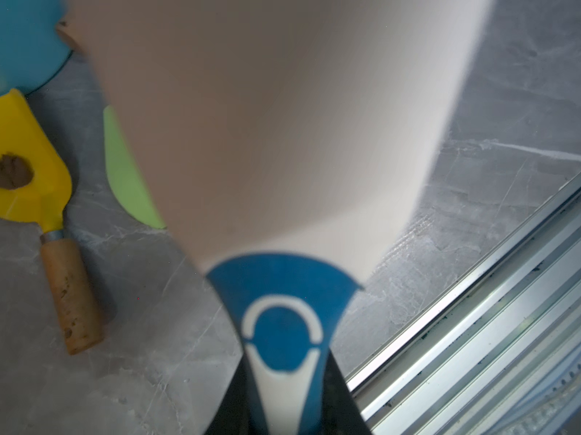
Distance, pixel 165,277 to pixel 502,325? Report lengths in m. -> About 0.307 m apart.
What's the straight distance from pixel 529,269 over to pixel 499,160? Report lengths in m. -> Roughly 0.101 m.
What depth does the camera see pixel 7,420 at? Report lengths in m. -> About 0.194 m from the camera.
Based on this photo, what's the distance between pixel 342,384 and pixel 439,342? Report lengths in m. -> Roughly 0.205 m.
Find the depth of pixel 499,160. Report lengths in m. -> Somewhere near 0.230 m.
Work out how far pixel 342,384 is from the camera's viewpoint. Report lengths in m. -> About 0.074 m from the camera.
